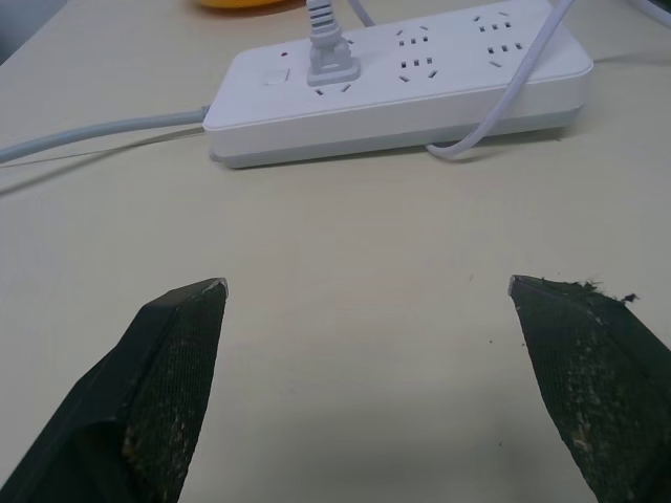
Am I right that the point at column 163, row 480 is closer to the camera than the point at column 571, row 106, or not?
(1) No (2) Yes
(2) Yes
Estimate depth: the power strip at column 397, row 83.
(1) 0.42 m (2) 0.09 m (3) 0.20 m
(3) 0.20 m
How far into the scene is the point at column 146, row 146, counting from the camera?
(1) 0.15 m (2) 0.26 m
(2) 0.26 m
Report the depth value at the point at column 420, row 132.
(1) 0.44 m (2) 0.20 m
(2) 0.20 m
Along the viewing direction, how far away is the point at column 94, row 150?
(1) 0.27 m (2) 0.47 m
(1) 0.27 m
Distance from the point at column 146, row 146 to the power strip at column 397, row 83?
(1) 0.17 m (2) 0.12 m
(1) 0.17 m
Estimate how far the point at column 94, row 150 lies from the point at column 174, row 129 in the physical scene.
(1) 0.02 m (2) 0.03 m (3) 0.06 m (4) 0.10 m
(3) 0.06 m
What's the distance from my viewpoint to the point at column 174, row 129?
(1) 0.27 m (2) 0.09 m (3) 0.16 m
(1) 0.27 m
